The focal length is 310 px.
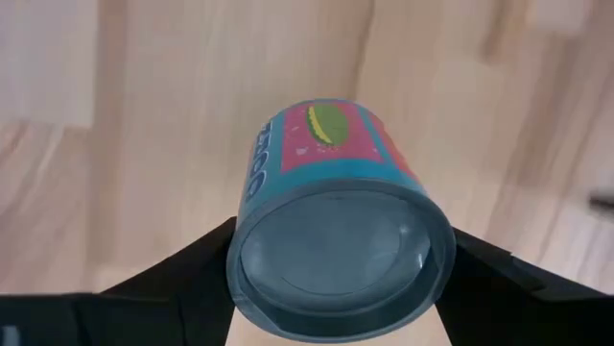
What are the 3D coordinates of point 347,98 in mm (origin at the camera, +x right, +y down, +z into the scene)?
(24, -44, 181)

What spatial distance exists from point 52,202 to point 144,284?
0.502ft

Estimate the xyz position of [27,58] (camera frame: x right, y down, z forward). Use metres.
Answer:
(-0.138, -0.058, 0.154)

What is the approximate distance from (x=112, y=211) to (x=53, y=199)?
31mm

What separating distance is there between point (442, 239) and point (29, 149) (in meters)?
0.20

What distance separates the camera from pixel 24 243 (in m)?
0.17

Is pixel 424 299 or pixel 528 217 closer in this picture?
pixel 424 299

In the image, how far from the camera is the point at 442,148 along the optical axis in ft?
0.64

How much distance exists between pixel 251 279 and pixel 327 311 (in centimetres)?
2.8

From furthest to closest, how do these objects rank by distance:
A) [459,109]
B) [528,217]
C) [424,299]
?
[528,217], [459,109], [424,299]

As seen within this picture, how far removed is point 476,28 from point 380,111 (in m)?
0.07

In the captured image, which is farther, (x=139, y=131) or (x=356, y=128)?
(x=139, y=131)

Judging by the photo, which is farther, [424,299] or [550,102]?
[550,102]

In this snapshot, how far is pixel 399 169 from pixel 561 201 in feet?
0.69

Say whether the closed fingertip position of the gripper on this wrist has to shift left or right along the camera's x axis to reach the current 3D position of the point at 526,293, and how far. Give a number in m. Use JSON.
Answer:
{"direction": "right", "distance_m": 0.032}

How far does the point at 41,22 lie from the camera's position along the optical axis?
0.15 m

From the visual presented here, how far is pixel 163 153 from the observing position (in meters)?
0.17

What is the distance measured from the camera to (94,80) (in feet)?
0.53

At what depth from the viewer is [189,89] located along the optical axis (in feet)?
0.55

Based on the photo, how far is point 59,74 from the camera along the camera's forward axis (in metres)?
0.16

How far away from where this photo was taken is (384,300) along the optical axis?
9.6 centimetres

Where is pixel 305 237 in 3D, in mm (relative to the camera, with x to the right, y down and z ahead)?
(0, 18, 89)

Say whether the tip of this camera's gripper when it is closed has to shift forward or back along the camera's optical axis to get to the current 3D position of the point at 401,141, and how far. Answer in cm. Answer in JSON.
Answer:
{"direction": "forward", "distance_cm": 8.2}

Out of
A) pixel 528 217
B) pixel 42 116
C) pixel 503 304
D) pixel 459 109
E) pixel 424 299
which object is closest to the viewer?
pixel 503 304

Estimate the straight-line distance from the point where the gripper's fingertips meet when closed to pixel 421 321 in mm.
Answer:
161

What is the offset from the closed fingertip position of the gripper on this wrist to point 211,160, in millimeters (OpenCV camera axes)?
(-64, -27, 68)

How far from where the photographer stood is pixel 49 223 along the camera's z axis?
17.2 cm
